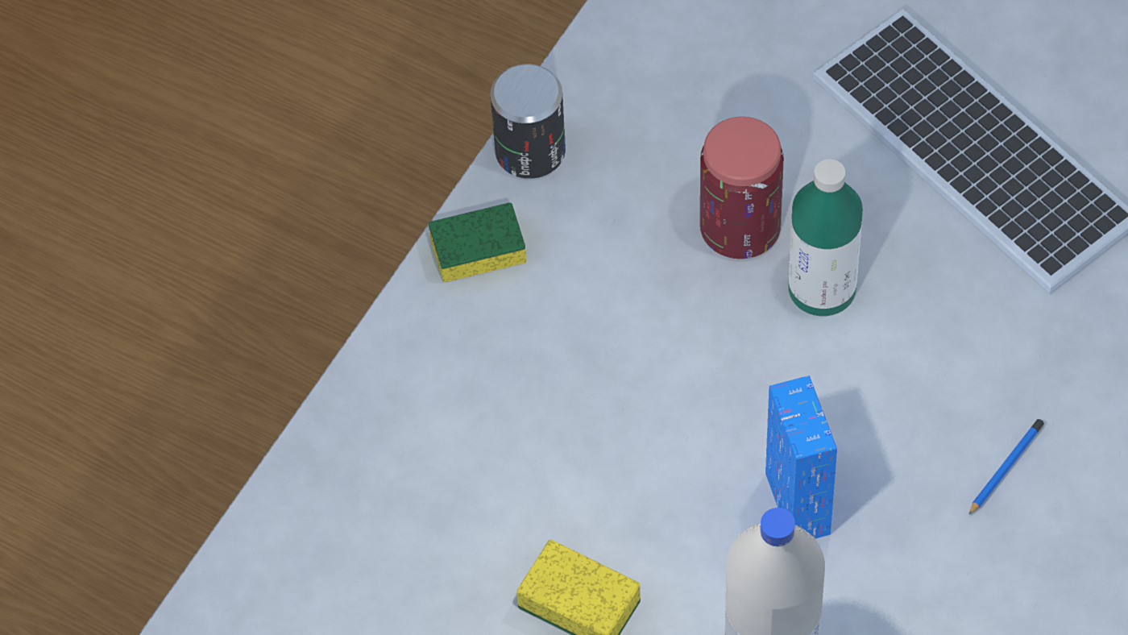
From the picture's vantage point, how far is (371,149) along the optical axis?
430.2cm

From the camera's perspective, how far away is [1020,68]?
3.505 metres

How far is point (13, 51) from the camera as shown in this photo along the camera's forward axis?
440.5 cm

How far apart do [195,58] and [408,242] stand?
0.417 m

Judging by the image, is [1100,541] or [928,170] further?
[928,170]

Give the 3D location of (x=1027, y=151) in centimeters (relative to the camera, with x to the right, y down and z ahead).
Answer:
(48.2, -17.2, 342.7)

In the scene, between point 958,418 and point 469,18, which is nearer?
point 958,418

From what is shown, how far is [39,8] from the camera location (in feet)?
14.573

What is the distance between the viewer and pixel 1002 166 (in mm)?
3422

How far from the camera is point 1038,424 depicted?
3265 millimetres

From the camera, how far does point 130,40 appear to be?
4.408m

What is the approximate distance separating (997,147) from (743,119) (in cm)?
30.2

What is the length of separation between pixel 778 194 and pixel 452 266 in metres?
0.340

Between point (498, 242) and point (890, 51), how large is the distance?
480 mm

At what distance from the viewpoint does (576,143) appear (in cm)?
347.2

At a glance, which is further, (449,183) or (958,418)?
(449,183)

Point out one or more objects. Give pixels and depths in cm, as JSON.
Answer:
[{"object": "sponge", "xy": [578, 593], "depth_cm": 315.1}, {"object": "keyboard", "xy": [976, 149], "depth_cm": 343.1}]

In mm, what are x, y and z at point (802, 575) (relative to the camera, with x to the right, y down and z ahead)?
(210, 228, 2908)
